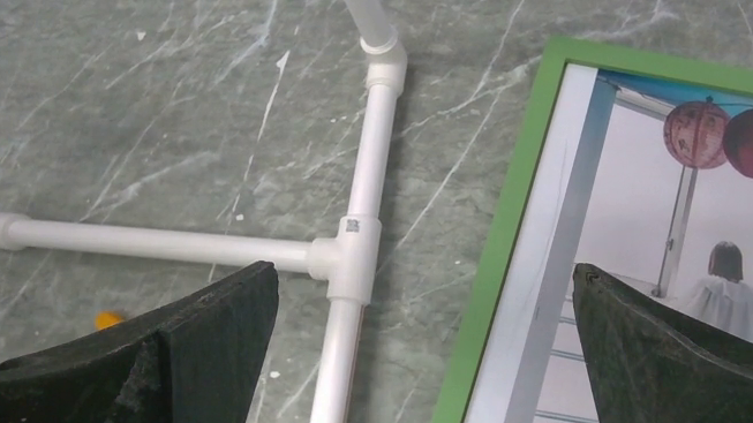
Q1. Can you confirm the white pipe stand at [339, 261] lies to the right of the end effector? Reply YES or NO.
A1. NO.

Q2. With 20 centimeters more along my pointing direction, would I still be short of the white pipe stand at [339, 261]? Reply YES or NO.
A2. NO.

